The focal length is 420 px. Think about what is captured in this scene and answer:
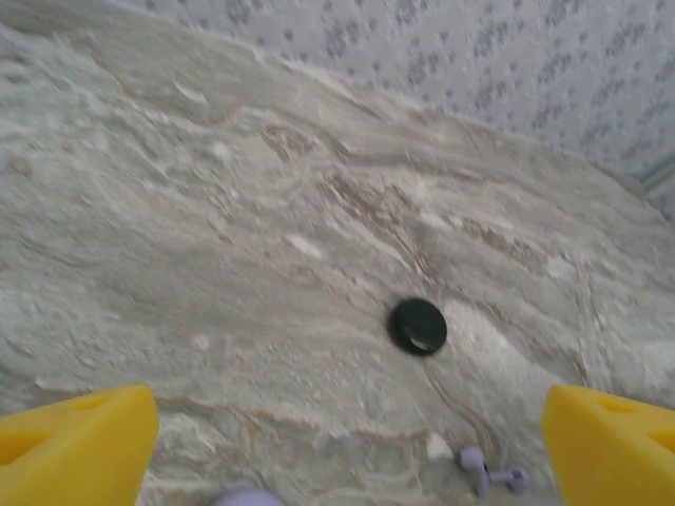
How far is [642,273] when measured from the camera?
0.562 meters

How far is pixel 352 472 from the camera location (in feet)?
0.848

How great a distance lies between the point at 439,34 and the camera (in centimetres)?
49.4

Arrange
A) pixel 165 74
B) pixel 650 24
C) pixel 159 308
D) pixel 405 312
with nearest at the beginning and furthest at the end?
pixel 159 308 → pixel 405 312 → pixel 165 74 → pixel 650 24

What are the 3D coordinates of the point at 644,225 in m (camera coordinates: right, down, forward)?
(0.482, -0.046, 0.652)

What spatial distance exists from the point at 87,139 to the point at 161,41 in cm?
15.3

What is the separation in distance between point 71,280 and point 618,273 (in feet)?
1.955

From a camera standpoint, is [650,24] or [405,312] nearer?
[405,312]

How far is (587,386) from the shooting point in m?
0.394

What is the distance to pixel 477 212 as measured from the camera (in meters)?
0.469

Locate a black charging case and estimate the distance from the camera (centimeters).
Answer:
(420,326), 31.9 centimeters

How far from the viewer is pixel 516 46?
0.522 metres

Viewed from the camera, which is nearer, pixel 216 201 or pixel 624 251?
pixel 216 201

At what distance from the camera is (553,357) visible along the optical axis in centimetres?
39.5

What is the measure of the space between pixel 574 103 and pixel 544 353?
0.419 m

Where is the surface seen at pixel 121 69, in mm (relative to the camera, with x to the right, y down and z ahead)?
(-192, -160, 356)

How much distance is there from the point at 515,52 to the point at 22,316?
58.0 centimetres

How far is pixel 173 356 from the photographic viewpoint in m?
0.250
